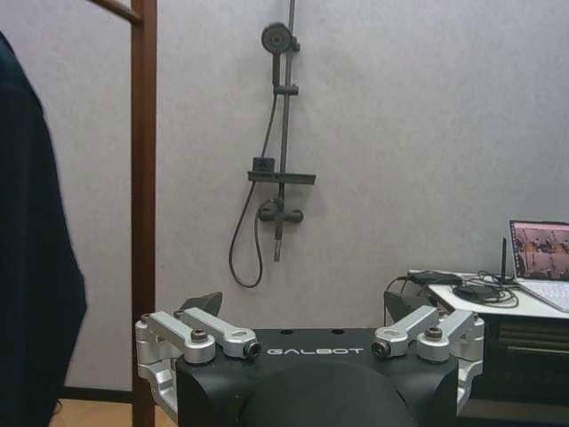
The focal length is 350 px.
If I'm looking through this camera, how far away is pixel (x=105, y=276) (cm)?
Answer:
Roughly 161.6 centimeters.
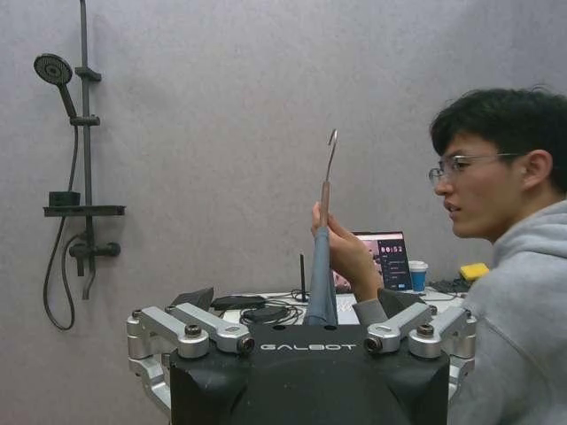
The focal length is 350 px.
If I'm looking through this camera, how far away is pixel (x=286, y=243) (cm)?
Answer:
Roughly 148.6 centimeters.
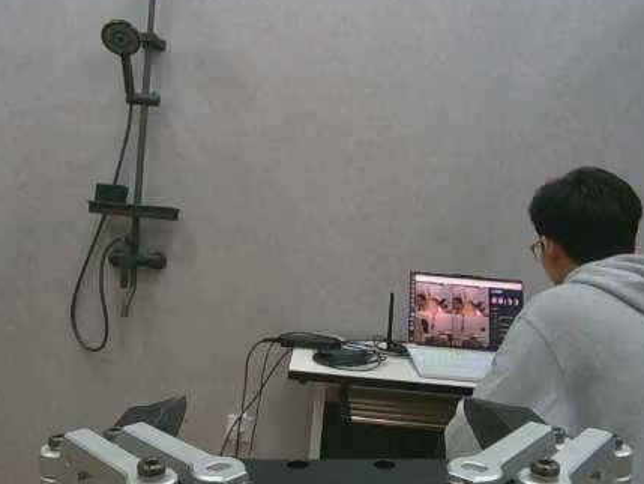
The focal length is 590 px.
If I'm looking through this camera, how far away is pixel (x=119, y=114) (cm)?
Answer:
Roughly 197.9 centimeters.
